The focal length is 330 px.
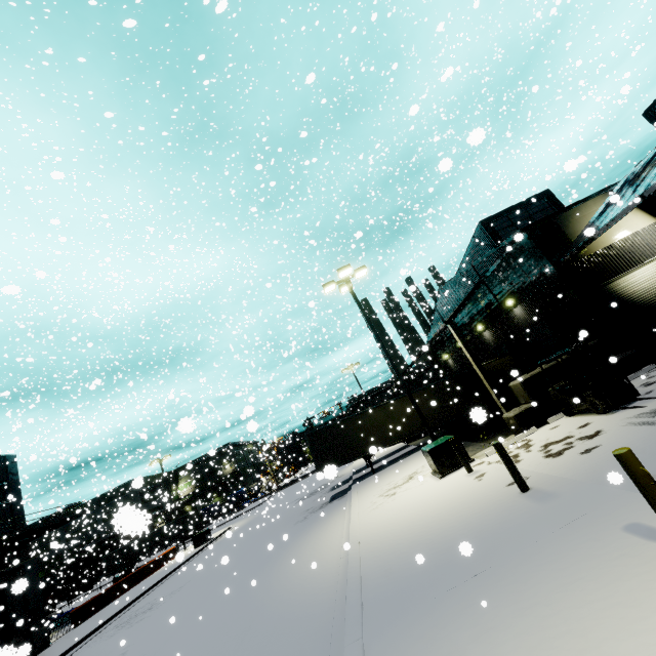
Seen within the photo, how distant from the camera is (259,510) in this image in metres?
40.5

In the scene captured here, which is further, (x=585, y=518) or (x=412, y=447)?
(x=412, y=447)

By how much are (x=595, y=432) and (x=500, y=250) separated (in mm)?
12426

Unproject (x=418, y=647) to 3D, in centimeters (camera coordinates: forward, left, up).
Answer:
(441, -122, -430)

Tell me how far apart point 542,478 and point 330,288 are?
38.4 feet

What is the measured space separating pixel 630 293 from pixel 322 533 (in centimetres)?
1801

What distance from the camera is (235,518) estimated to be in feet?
158

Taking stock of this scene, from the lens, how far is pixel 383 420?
22.2m

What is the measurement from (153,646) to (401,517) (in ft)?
30.8

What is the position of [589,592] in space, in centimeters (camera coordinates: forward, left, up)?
(389, -310, -314)

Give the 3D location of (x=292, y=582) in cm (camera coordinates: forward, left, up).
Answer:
(1016, 109, -789)

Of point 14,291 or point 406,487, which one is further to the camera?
point 406,487

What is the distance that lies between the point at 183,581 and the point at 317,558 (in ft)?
44.7

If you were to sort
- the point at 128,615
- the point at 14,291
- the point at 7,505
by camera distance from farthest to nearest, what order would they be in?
the point at 7,505 → the point at 128,615 → the point at 14,291

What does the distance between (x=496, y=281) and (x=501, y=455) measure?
15765mm

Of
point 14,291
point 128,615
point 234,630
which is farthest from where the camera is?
point 128,615

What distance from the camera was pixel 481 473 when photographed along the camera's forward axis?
1042 centimetres

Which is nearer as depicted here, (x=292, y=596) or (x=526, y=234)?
(x=292, y=596)

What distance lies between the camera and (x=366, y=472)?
2423cm

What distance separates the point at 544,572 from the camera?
461 cm

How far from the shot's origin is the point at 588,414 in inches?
447

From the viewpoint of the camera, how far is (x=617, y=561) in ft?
13.6

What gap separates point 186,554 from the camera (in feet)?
103
